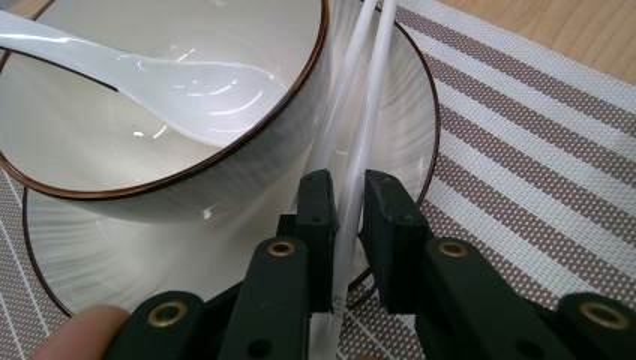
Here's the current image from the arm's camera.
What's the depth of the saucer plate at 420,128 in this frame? 12.7 cm.
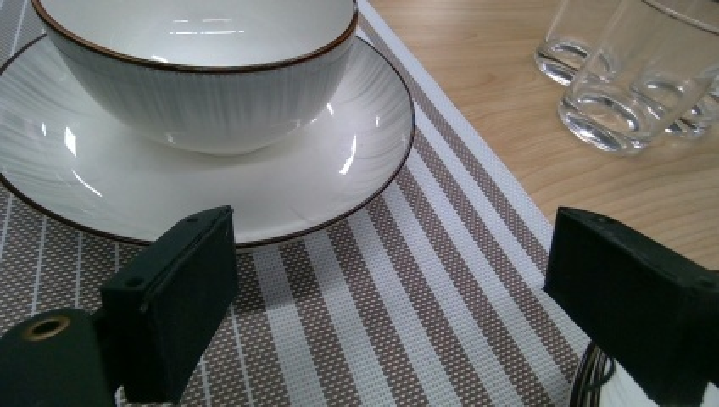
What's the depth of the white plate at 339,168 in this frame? 18.8 cm.
